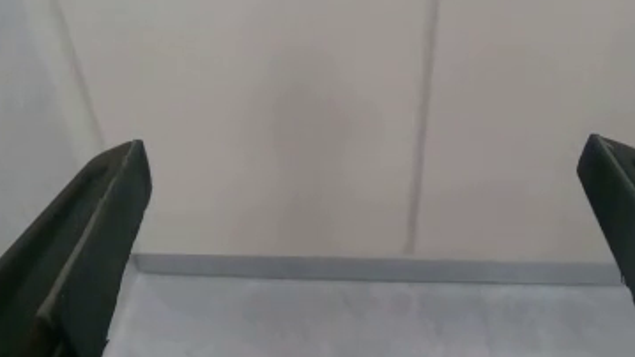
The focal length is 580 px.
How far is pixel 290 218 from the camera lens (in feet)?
2.751

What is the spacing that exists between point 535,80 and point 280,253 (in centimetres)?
44.6

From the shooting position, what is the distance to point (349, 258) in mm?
898

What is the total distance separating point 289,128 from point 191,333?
1.215 feet

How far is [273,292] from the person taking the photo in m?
0.930

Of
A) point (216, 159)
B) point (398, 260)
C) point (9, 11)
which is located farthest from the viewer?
point (398, 260)

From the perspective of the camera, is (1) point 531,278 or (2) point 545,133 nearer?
(2) point 545,133

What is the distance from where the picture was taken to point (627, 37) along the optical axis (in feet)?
2.049

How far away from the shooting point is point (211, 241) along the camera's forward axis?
0.885 meters

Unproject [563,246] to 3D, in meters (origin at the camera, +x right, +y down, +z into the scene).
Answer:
(0.363, 0.100, 0.845)

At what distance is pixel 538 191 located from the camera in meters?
0.777

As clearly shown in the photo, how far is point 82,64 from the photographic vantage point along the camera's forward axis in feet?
2.245

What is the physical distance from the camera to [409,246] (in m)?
0.860

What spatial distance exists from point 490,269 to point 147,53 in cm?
62.3

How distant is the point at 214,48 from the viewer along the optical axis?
67.0 centimetres

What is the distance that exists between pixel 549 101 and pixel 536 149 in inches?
2.86

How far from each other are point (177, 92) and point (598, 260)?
66.5cm

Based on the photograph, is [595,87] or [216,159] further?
[216,159]

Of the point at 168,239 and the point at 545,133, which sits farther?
the point at 168,239

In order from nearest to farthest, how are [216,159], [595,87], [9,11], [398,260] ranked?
1. [9,11]
2. [595,87]
3. [216,159]
4. [398,260]

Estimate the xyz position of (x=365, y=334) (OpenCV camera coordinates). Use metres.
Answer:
(0.072, 0.236, 0.870)

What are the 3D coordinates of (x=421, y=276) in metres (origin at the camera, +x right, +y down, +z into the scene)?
(0.170, 0.160, 0.940)

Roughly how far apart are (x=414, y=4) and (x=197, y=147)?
337mm
